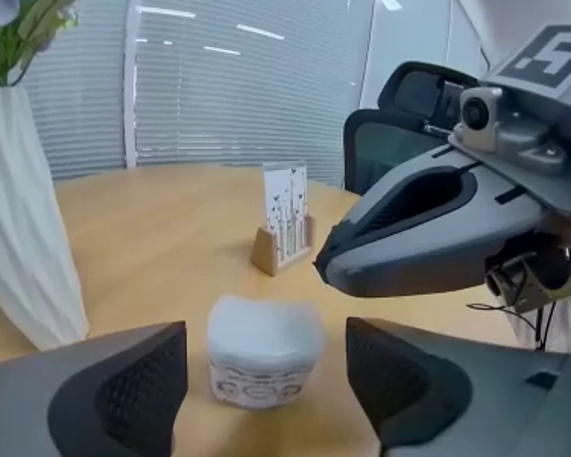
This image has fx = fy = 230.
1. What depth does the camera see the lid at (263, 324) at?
14.3 centimeters
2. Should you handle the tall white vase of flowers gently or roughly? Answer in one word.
Gently
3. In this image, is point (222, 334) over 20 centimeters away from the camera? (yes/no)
No
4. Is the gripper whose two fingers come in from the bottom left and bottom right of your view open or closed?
It is open, with a gap between its two fingers.
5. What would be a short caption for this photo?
Robot grippers over an office table
